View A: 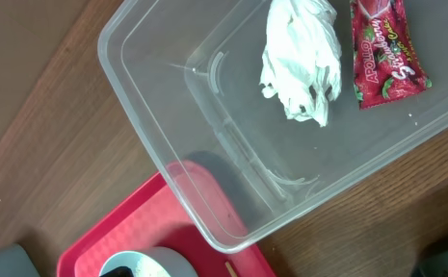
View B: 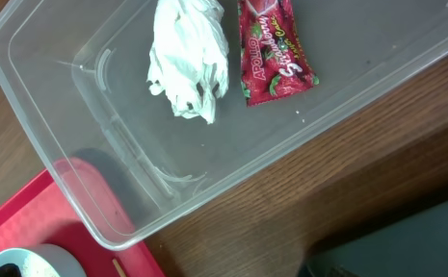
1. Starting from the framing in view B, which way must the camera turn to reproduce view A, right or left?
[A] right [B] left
B
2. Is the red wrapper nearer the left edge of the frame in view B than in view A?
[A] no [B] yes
B
